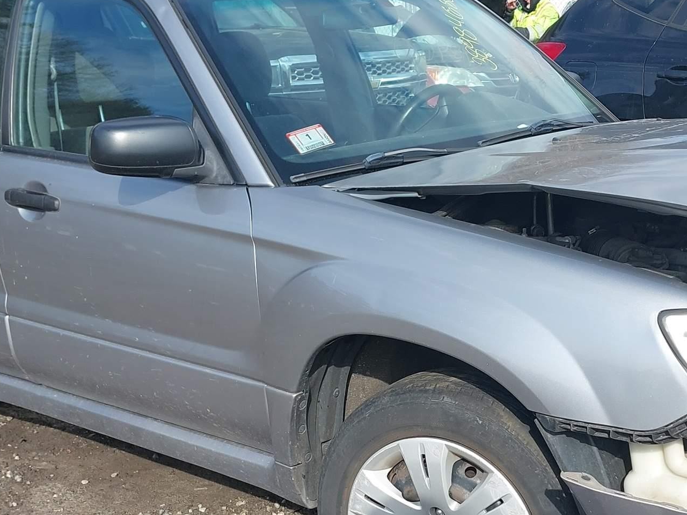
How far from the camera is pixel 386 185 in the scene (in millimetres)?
3044

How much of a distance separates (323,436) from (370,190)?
2.37 feet

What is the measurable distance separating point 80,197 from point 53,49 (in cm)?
58

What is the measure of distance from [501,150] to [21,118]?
161 cm

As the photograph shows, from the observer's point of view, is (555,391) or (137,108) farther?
(137,108)

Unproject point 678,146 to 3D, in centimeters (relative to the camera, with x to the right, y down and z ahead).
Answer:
(92, -30, 313)

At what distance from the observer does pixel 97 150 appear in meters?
3.11

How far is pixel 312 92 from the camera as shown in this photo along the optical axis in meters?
3.50

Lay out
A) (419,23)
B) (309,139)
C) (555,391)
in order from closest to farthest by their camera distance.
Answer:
(555,391) → (309,139) → (419,23)

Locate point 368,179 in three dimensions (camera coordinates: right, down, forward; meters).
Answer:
(0.07, -0.21, 3.16)

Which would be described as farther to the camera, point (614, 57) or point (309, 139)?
point (614, 57)

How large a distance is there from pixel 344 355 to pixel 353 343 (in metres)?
0.06

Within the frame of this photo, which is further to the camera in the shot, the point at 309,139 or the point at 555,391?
the point at 309,139

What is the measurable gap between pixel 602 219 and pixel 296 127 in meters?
0.92

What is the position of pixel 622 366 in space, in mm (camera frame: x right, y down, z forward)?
(600, 233, 2437)

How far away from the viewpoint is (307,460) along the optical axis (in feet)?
10.7

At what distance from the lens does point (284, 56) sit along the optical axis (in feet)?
11.6

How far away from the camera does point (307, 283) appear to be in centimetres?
302

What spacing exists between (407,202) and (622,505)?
1076 mm

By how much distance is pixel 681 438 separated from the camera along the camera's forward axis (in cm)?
242

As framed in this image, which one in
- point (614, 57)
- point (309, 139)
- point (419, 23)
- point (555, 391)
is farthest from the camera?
point (614, 57)

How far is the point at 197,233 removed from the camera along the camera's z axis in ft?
10.8

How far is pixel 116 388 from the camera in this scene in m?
3.72
